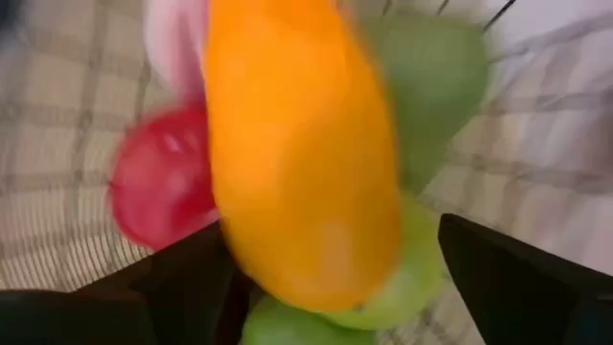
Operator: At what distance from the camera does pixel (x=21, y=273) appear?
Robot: Looks like 8.8 inches.
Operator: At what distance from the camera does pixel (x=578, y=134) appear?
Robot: Looks like 7.1 inches.
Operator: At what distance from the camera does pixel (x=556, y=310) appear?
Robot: Looks like 2.4 inches.
